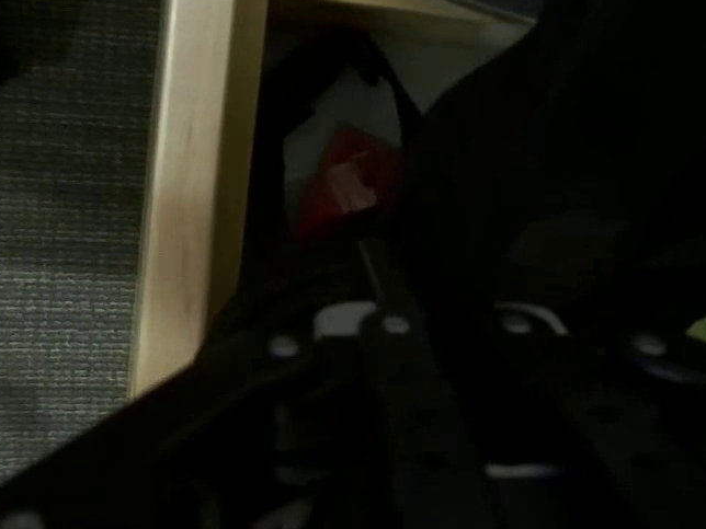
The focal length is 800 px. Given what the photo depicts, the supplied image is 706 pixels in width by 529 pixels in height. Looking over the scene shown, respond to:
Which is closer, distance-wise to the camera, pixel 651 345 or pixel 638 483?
pixel 638 483

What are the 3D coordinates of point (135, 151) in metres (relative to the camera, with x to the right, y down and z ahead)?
(-0.240, -0.124, 0.859)

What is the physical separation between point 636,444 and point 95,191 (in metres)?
0.828

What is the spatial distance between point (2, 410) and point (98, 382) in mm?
108

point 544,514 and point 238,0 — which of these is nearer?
point 544,514

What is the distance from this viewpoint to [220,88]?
0.725 ft

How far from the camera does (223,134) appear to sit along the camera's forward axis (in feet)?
0.737

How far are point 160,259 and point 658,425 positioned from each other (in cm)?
15.4

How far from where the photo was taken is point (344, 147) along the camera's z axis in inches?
13.36

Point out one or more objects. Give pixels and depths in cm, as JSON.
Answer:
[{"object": "drawer wall", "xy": [193, 95], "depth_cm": 21.9}]

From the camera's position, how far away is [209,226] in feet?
0.748

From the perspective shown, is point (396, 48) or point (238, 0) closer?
point (238, 0)

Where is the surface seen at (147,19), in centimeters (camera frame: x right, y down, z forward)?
(-22.2, -26.5, 83.5)

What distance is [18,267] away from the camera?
0.850m

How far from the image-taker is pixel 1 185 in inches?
32.61

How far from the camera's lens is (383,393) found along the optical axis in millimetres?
105

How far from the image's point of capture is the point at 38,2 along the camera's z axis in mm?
802

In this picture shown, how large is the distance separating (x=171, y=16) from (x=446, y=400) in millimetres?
152
